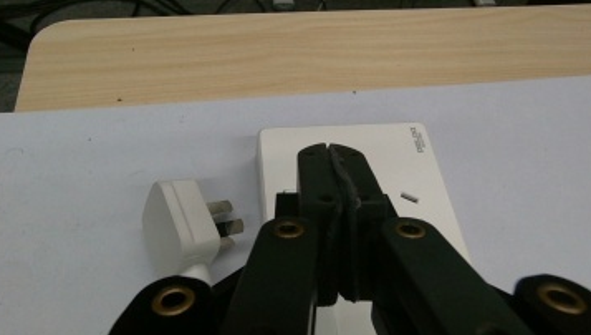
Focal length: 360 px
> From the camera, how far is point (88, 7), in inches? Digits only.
44.8
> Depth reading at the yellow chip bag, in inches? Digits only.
Not in view.
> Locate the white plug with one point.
(184, 219)
